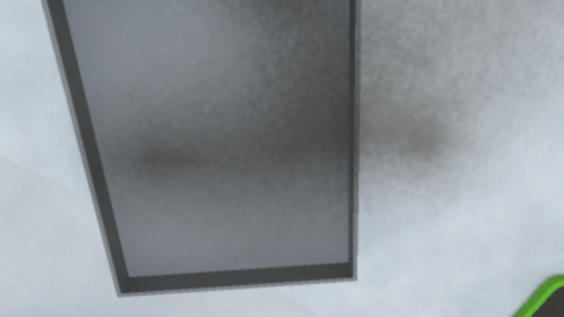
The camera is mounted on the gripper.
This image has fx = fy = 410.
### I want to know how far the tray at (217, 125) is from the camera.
0.197 m.

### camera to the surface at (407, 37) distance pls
0.187 m.

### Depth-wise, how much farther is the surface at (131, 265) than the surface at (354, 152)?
0.035 m.

